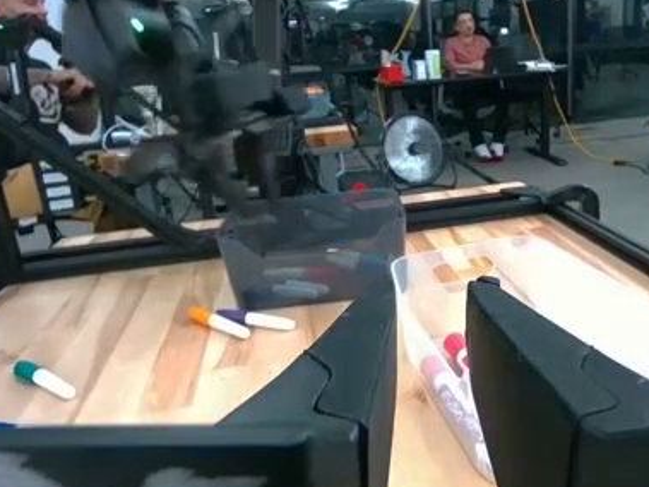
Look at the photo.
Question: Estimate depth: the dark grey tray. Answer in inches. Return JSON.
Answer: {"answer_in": 21.8}

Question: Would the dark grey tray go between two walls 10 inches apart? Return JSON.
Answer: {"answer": true}

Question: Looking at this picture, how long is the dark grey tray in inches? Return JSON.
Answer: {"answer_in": 7.0}

